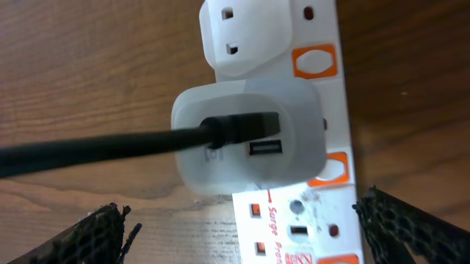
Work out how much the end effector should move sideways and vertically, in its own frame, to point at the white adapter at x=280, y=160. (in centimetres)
1.9 centimetres right; 2.2 centimetres up.

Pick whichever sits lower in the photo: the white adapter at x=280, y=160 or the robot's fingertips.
The robot's fingertips.

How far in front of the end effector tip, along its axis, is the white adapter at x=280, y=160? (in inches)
0.3 inches.

